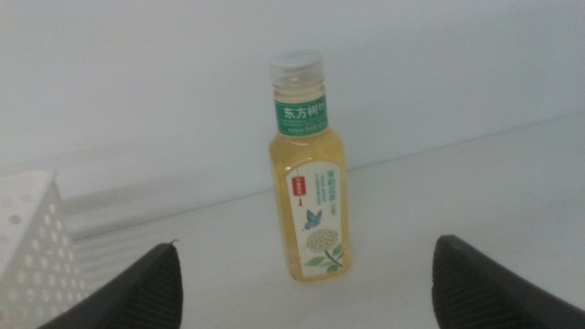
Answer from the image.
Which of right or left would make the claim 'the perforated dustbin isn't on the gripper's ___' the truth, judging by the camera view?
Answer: right
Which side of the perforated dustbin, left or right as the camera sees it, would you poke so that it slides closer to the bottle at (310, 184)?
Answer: left
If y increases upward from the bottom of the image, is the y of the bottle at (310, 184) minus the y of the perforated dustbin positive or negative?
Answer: positive
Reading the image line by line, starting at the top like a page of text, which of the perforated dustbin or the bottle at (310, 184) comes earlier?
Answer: the bottle
